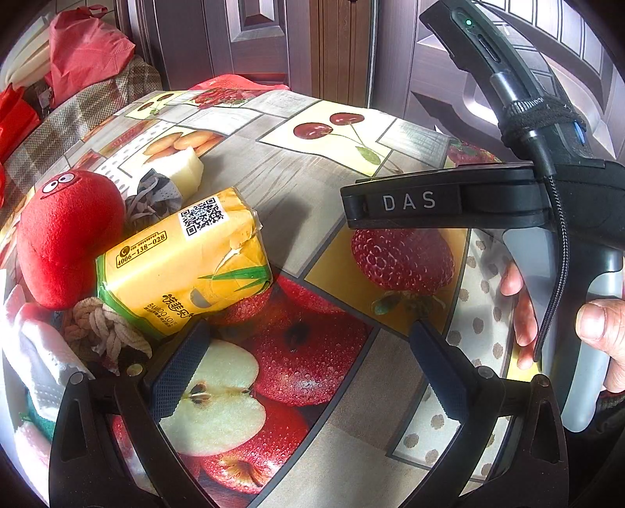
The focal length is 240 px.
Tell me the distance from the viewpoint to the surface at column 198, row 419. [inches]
3.3 inches or so.
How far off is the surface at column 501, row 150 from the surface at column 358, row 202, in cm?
About 50.7 centimeters, straight-line.
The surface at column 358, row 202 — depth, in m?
Somewhere near 0.093 meters.
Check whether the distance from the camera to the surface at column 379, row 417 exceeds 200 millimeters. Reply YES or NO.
NO
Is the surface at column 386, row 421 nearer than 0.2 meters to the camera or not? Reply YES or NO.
YES
